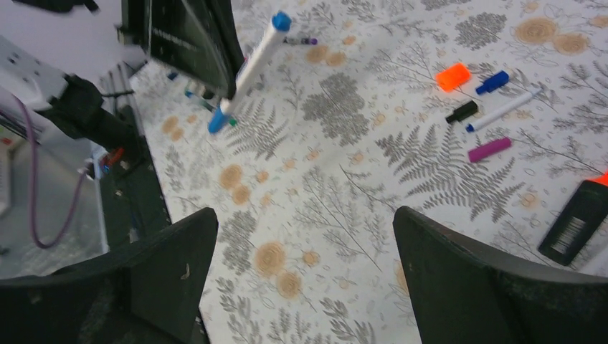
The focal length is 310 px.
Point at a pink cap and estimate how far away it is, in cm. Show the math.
Position in the image: (499, 145)
Edges: (469, 158), (509, 140)
Size in the image = √((509 − 469)² + (158 − 140)²) = 44 px
True size ≈ 4.2 cm
Distance from the camera = focal length × true size ÷ size in the image = 310 × 4.2 ÷ 44 = 29.6 cm
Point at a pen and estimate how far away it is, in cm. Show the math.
Position in the image: (522, 99)
Edges: (467, 130), (541, 88)
Size in the image = √((541 − 467)² + (130 − 88)²) = 85 px
True size ≈ 8.5 cm
Distance from the camera = focal length × true size ÷ size in the image = 310 × 8.5 ÷ 85 = 31.0 cm
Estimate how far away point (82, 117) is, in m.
0.509
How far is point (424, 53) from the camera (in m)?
0.410
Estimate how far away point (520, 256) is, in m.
0.270
